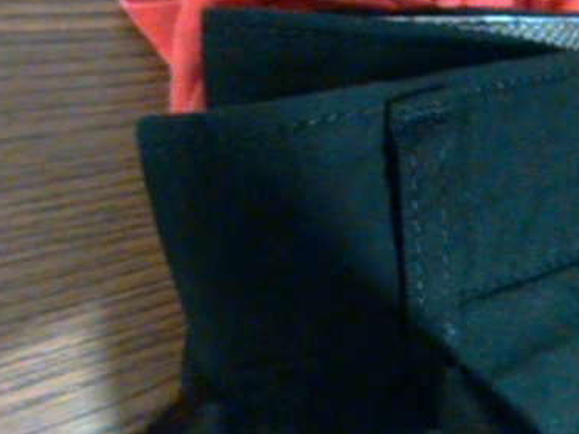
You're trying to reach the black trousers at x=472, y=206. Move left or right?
Right.
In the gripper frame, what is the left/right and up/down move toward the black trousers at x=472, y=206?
Right 1.0 inches and up 1.2 inches.
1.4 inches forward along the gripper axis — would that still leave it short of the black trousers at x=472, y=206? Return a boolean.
False
